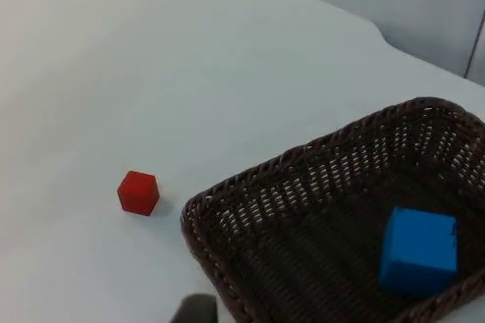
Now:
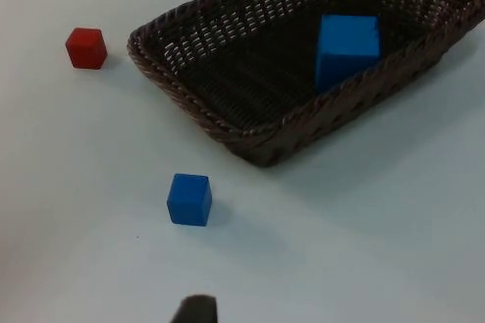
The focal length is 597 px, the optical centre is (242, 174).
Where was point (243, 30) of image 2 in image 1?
[305, 195]
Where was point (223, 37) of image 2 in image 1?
[283, 203]
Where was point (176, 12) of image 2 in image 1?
[236, 180]
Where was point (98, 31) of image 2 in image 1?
[152, 177]
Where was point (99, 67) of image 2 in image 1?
[149, 213]
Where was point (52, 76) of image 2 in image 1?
[99, 218]
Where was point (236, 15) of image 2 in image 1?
[299, 181]
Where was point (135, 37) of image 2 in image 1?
[190, 210]
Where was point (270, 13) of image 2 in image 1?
[336, 177]
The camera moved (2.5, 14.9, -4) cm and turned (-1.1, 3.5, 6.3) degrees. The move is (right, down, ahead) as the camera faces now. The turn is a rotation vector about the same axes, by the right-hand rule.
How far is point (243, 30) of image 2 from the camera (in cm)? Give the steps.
Same point in image 1: (305, 195)
Lens distortion: small
With the camera's turn undone = (305, 195) rotated by (1.1, -3.5, -6.3) degrees = (270, 178)
Disparity in y = 178 - 30 = 148 px
Pixels from centre = 178 - 174 = 4 px
Depth = (focal length × move down - pixels from centre × move ahead) / disparity = (597 × 14.9 - 4 × (-4)) / 148 = (8895.3 - (-16)) / 148 = 8911.3 / 148 = 60.2 cm
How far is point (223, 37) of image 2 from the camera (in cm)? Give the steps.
Same point in image 1: (283, 203)
Lens distortion: small
With the camera's turn undone = (283, 203) rotated by (1.1, -3.5, -6.3) degrees = (249, 189)
Disparity in y = 189 - 37 = 152 px
Pixels from centre = 189 - 174 = 15 px
Depth = (focal length × move down - pixels from centre × move ahead) / disparity = (597 × 14.9 - 15 × (-4)) / 152 = (8895.3 - (-60)) / 152 = 8955.3 / 152 = 58.9 cm
